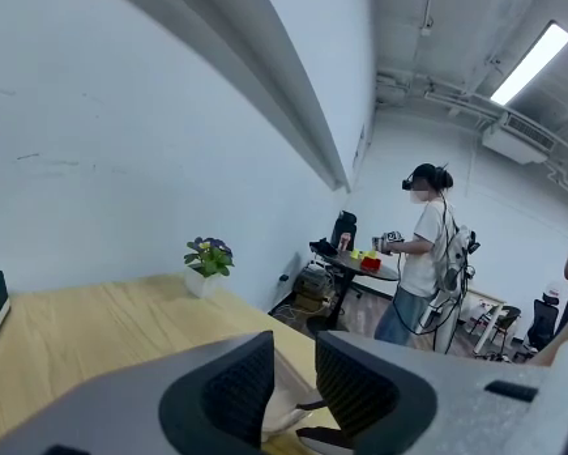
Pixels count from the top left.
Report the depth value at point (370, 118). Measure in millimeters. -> about 2518 mm
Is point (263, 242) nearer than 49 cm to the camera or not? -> no
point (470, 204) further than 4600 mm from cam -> no
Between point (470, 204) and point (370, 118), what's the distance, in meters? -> about 2.089 m
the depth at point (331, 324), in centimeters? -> about 163.7 cm
